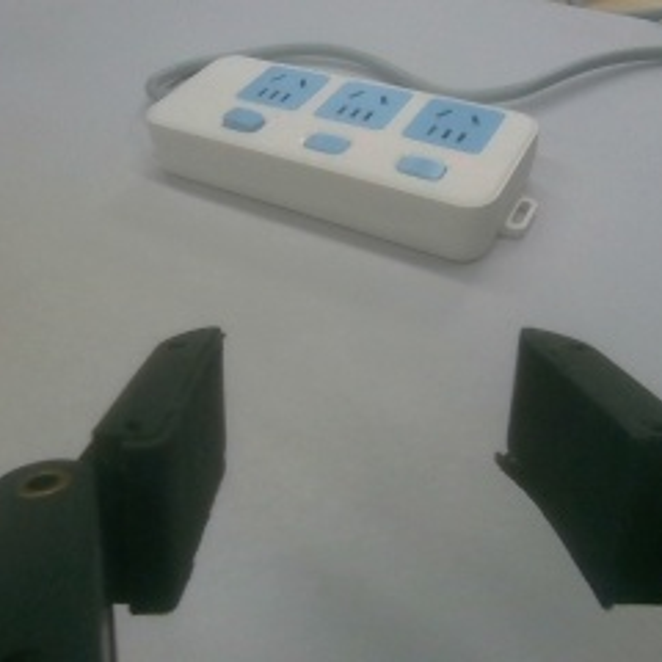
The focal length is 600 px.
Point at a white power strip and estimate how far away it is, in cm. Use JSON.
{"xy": [395, 161], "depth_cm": 23.4}
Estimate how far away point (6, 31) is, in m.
0.414
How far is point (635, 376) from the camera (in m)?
0.198
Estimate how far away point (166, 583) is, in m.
0.074
